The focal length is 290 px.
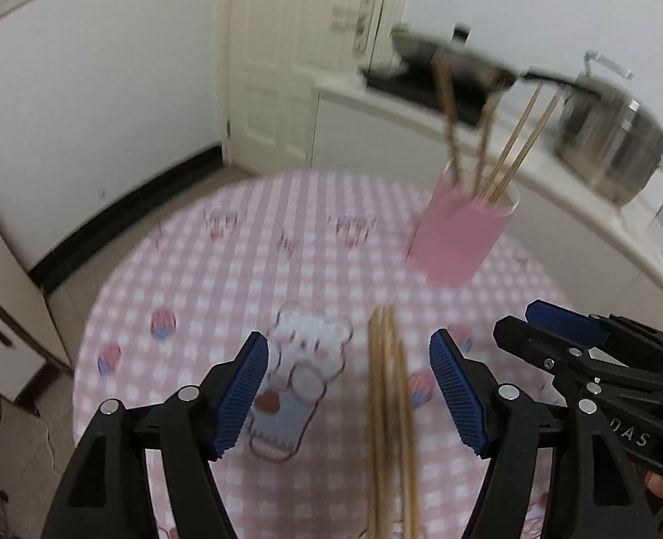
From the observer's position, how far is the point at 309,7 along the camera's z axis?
0.796 metres

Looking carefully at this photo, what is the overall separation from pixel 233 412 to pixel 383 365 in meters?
0.172

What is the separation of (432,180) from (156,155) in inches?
56.50

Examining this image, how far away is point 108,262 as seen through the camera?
3.643 ft

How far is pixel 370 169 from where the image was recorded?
0.577 meters

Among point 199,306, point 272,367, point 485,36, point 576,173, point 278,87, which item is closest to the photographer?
point 272,367

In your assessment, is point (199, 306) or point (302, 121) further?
point (302, 121)

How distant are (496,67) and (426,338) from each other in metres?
0.534

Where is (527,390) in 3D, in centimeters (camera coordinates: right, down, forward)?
(18.7, 12.0, 22.1)

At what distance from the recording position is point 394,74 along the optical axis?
1.699 ft

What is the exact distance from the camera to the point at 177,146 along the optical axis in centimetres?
137.2

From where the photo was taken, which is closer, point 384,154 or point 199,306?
point 199,306

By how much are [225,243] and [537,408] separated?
304 mm

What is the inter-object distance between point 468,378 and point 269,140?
1.502 metres

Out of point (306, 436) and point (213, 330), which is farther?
point (213, 330)

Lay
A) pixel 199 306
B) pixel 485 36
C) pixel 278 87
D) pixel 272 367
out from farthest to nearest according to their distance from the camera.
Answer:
1. pixel 278 87
2. pixel 485 36
3. pixel 199 306
4. pixel 272 367

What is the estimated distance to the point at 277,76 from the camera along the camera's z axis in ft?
3.600

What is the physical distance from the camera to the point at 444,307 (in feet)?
0.919

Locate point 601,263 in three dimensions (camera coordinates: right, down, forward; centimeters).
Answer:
(50.0, -0.5, 37.4)

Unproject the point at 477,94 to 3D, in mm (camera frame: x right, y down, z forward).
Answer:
(309, -376, 496)

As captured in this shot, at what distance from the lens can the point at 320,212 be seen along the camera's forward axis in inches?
13.82

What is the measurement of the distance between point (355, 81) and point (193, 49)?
1.121m

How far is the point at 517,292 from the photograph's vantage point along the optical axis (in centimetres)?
30.1
